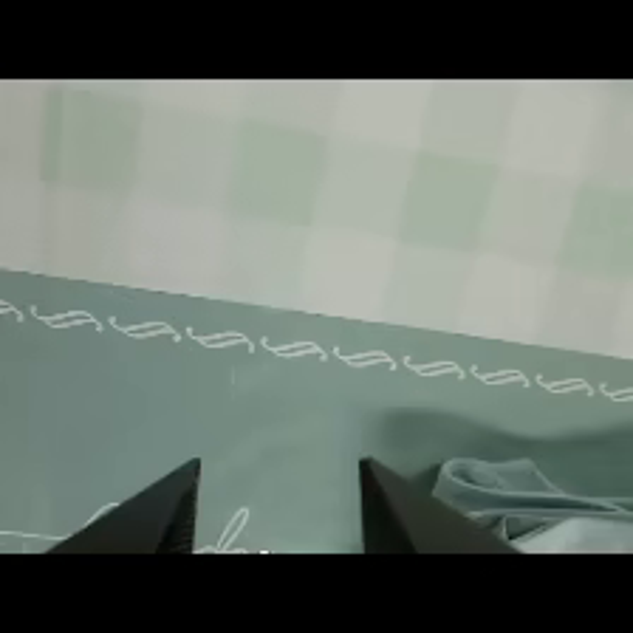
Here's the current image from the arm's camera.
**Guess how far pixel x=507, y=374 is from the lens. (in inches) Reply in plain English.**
Its depth is about 13.7 inches.

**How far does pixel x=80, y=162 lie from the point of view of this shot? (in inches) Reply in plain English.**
About 11.3 inches from the camera.

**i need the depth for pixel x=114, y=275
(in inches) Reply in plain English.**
I'd say 12.1 inches.

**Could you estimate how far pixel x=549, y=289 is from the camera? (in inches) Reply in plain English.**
Roughly 13.1 inches.

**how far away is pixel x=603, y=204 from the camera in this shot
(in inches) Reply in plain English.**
Pixel x=603, y=204 sits about 12.6 inches away.

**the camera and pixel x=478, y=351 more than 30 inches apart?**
No.

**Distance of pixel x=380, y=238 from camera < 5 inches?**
No.

